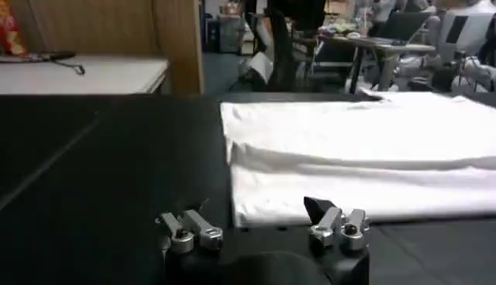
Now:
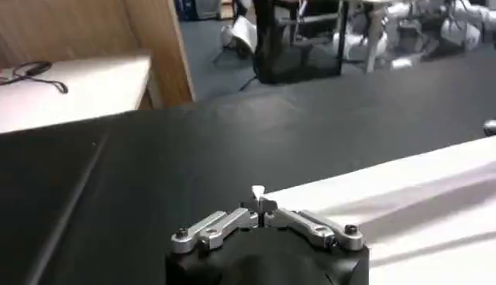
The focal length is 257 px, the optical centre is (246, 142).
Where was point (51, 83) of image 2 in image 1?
[71, 66]
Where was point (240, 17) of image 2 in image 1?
[259, 52]
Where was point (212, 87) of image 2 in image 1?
hidden
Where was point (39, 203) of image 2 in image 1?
[28, 147]
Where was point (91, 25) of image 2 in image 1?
[119, 29]
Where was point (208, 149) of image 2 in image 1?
[207, 129]
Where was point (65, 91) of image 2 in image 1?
[82, 74]
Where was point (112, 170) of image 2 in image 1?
[108, 133]
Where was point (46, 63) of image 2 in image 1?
[70, 52]
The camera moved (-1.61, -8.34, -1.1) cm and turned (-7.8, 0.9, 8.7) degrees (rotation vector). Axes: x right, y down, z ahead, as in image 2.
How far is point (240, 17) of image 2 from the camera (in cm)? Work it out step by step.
Match in image 1: (259, 52)
Lens distortion: small
With the camera's turn undone = (259, 52) rotated by (7.8, -0.9, -8.7) degrees = (238, 10)
Disparity in y = 10 - 17 = -7 px, too small to triangulate
Estimated depth ≈ 338.6 cm
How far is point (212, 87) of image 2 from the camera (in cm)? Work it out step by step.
Match in image 1: hidden, so can't triangulate
Estimated depth ≈ 285.2 cm
